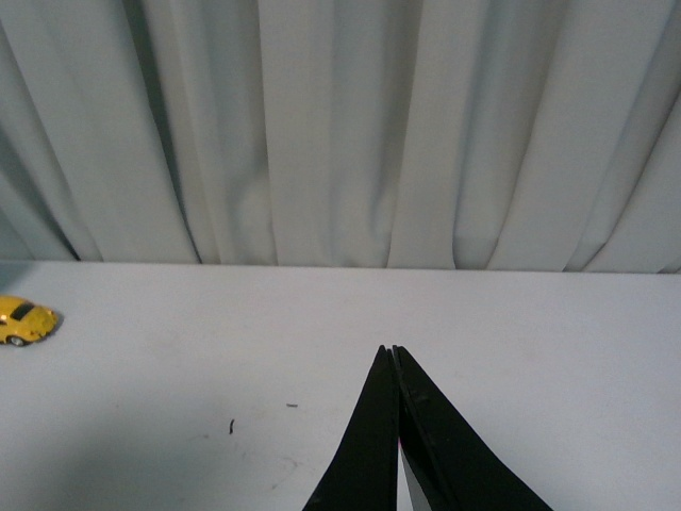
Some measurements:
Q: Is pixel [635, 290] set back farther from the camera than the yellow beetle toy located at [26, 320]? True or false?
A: true
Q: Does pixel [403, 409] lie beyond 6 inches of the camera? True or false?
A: false
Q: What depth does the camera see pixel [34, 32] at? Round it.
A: 15 inches
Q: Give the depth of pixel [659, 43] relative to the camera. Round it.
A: 15 inches
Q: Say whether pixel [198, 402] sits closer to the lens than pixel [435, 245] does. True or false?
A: true
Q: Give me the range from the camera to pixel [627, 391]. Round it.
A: 16 inches
